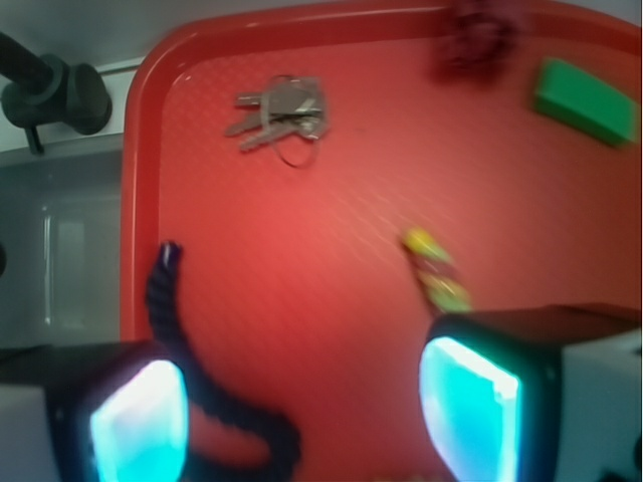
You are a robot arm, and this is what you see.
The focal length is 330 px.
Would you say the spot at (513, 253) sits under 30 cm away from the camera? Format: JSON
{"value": true}
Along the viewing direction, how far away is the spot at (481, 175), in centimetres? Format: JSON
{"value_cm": 18.5}
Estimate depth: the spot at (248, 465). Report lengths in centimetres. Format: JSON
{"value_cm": 18.8}
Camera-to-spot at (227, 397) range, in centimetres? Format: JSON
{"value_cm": 18.9}
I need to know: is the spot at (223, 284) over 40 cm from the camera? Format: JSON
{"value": false}
